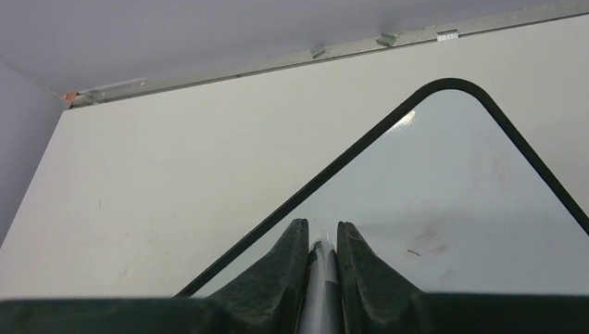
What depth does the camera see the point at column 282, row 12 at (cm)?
52.5 centimetres
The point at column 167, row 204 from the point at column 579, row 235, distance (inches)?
18.5 inches
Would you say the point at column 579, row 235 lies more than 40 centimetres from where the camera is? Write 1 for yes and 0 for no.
0
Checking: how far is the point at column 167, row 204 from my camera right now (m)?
0.538 metres
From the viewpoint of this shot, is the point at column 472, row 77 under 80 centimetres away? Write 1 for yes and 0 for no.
1
